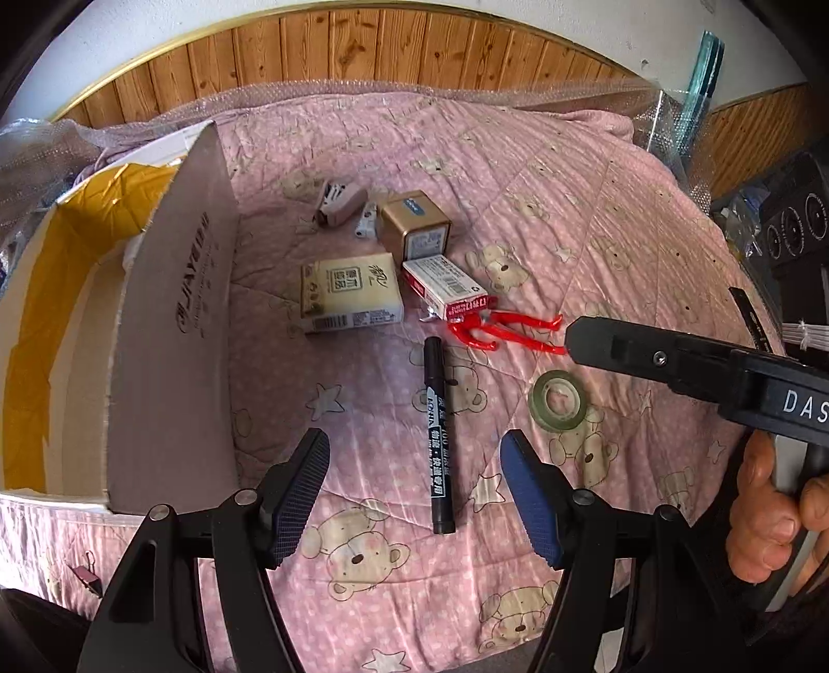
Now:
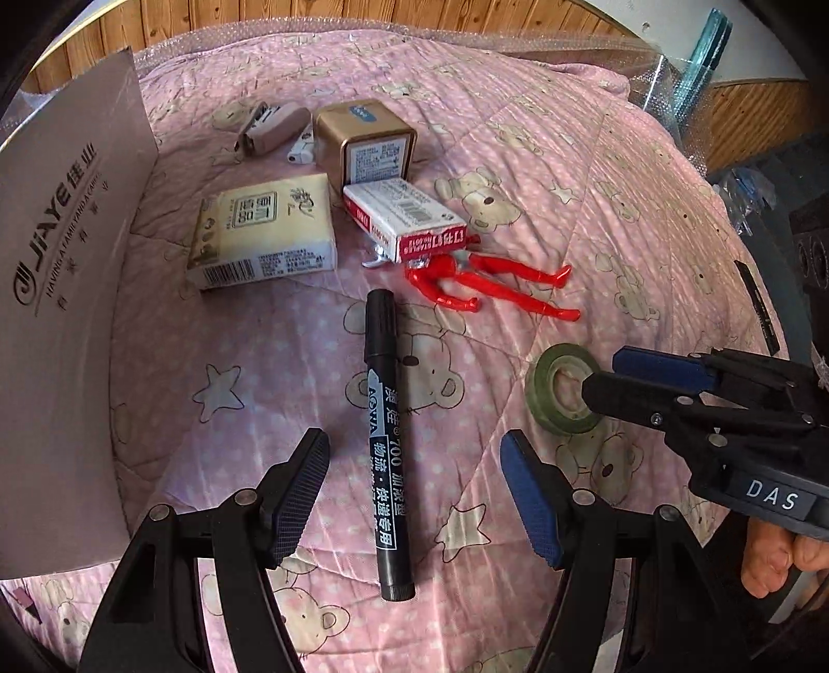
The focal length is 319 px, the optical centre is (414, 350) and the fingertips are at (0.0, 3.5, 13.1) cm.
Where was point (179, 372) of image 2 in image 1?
[293, 387]
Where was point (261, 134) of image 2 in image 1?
[333, 211]
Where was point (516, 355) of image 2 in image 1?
[522, 379]
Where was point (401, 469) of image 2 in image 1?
[448, 448]
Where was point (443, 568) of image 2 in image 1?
[473, 516]
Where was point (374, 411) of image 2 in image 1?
[431, 411]
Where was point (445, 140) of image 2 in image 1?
[471, 215]
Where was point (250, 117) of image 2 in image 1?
[320, 194]
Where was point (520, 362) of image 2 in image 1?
[525, 383]
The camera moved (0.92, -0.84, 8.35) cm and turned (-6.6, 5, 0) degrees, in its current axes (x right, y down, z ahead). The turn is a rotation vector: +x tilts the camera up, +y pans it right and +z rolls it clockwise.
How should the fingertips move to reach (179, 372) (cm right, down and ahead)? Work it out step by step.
In image 1: (293, 387)
Lens distortion: too large to triangulate
Depth by eye ≈ 12.2 cm
Right of the camera ≈ -11.3 cm
Down from the camera ≈ 1.0 cm
From the fingertips = (right, down, depth) - fingertips = (-11.3, 1.0, 12.2) - (0.0, 3.5, 13.1) = (-11.3, -2.5, -0.9) cm
Would closing now pinch that exact spot? no
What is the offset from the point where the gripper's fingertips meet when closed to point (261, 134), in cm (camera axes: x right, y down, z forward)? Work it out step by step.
In image 1: (333, 211)
Lens distortion: too large to triangulate
Depth by eye ≈ 17.0 cm
Right of the camera ≈ -11.0 cm
Down from the camera ≈ -15.5 cm
From the fingertips = (right, down, depth) - fingertips = (-11.0, -15.5, 17.0) - (0.0, 3.5, 13.1) = (-11.0, -19.0, 3.9) cm
Would closing now pinch that exact spot? no
